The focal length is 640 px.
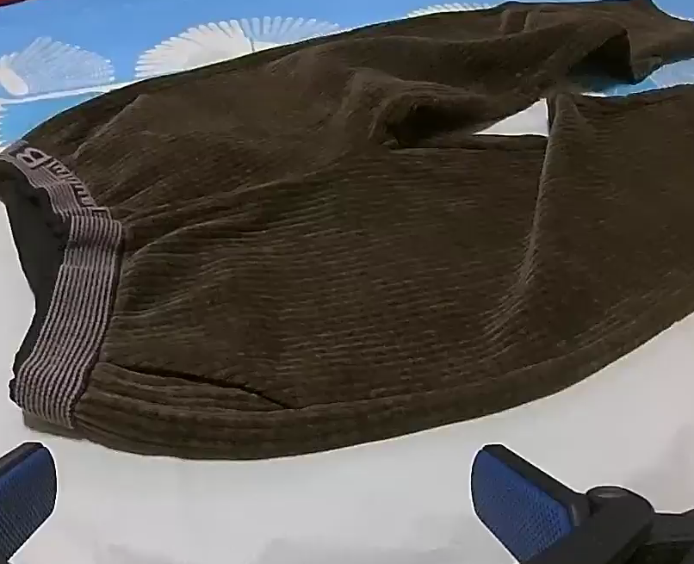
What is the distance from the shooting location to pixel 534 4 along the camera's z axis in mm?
800

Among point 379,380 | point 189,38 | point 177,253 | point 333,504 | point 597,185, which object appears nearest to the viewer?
point 333,504

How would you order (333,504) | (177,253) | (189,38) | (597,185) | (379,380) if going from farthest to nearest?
(189,38)
(597,185)
(177,253)
(379,380)
(333,504)

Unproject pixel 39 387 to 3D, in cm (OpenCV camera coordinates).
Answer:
(-16.4, 5.7, 31.4)

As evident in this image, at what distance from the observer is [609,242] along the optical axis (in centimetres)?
42.3

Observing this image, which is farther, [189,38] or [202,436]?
[189,38]

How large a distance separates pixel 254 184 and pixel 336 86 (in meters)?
0.164

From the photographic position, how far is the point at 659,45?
694mm

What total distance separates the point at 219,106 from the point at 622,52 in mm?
429

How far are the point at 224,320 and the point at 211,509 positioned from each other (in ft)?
0.384

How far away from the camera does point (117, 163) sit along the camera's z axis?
0.487 metres

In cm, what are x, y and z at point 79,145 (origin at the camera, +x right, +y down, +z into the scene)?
(-22.9, -12.0, 51.5)

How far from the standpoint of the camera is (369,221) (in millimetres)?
447

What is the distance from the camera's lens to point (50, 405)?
31.2 cm

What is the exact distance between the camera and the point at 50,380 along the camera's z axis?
316mm

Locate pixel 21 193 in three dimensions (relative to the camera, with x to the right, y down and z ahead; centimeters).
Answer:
(-25.7, -7.2, 46.0)

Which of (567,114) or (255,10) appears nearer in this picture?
(567,114)

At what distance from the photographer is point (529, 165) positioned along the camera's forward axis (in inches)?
19.56

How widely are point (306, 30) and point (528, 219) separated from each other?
1.400ft

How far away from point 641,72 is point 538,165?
0.924 feet

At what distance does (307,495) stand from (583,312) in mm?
198

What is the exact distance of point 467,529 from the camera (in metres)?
0.285

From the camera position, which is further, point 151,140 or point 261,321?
point 151,140
